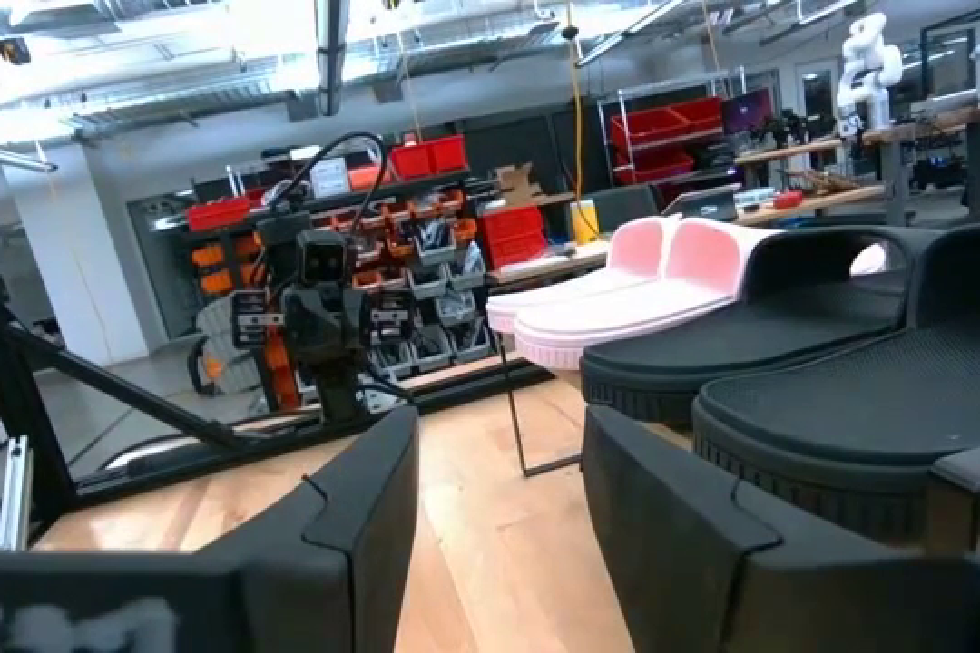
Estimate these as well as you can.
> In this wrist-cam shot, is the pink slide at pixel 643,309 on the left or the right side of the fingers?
right
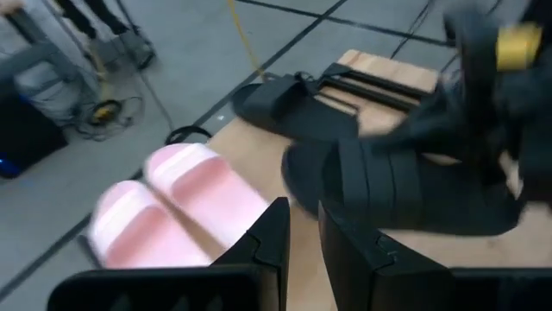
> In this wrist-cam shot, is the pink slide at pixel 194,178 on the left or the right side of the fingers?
left
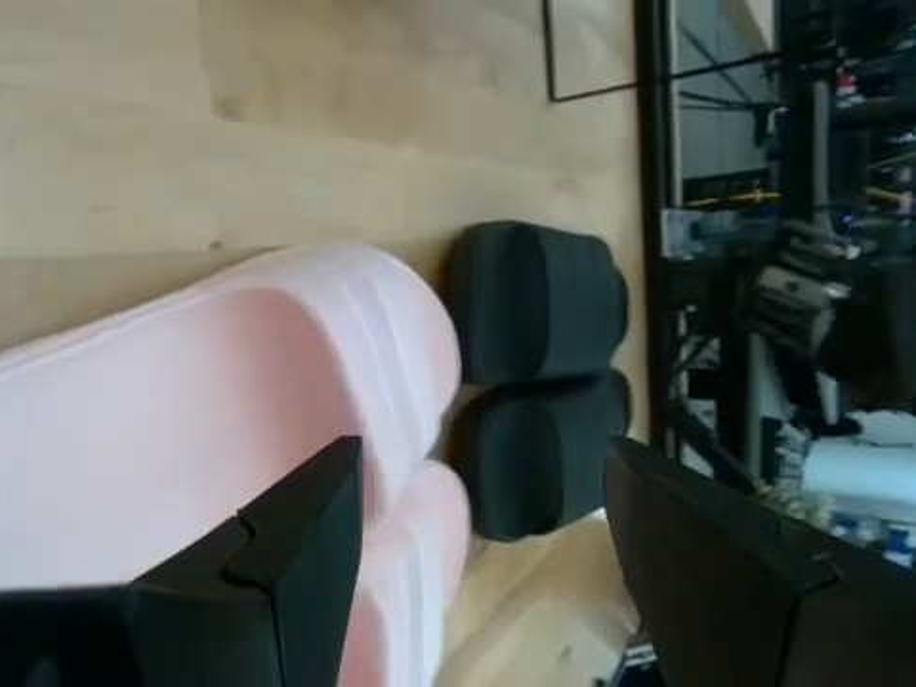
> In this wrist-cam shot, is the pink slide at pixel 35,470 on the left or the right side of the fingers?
left
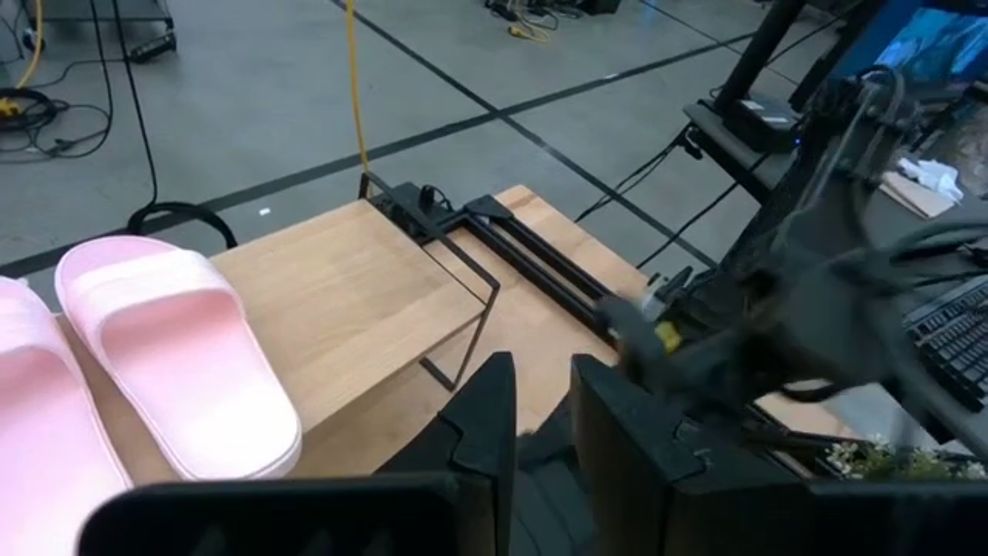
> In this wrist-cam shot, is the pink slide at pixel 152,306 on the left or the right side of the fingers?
left
